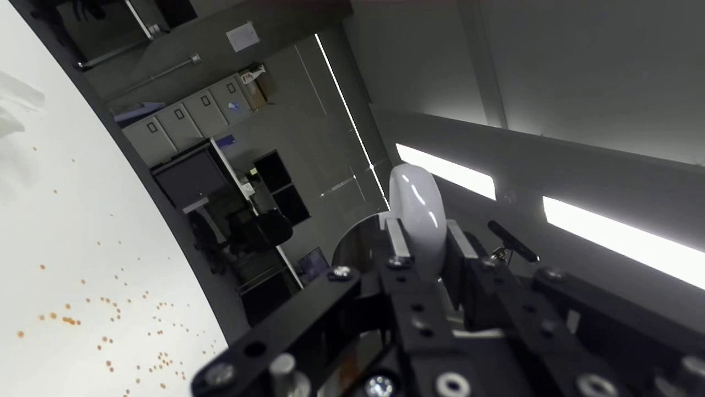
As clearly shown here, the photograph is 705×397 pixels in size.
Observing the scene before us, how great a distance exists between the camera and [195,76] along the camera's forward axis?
163.21 inches

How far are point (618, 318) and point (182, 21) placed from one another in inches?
177.48

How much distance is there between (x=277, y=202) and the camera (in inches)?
188.76

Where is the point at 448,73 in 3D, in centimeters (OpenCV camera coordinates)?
(90.6, -111.5, 338.0)

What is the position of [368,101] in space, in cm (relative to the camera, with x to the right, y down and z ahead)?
(30.1, -133.7, 520.3)

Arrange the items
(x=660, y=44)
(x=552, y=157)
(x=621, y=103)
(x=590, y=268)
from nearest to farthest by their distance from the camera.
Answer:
(x=660, y=44) → (x=621, y=103) → (x=552, y=157) → (x=590, y=268)

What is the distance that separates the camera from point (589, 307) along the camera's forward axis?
103 millimetres

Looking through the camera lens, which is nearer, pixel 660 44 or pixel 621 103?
pixel 660 44

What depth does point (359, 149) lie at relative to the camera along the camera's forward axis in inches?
208.95

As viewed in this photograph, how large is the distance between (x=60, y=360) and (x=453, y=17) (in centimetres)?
329.5

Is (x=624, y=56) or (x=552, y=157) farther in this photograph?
(x=552, y=157)

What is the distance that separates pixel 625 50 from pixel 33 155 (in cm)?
239.6

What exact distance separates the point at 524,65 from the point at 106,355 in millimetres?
2795

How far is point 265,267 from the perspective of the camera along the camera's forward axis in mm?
4980

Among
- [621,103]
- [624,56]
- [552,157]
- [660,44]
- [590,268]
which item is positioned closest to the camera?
[660,44]

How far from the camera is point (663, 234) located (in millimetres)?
1864

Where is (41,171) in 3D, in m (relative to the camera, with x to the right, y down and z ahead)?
(-0.312, -0.027, 0.386)

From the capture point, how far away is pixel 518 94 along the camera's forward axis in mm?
2696

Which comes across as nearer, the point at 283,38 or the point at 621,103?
the point at 621,103

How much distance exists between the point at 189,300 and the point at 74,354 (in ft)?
1.01

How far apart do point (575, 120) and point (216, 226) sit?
12.675 ft

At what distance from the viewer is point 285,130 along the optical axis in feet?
15.79

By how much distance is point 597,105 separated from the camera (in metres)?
2.18
